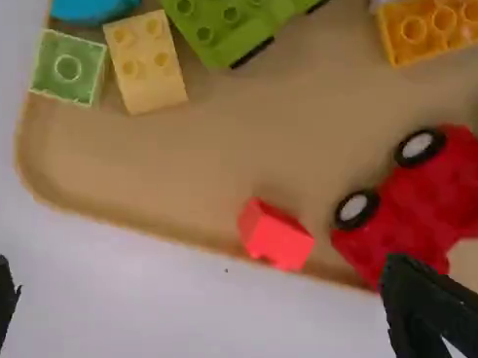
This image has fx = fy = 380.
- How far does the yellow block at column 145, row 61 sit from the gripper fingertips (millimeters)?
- My estimate: 124 millimeters.
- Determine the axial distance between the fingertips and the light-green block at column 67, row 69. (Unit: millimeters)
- Approx. 117 millimeters.
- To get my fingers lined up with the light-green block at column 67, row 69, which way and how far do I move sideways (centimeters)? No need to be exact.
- Maybe 7 centimeters to the left.
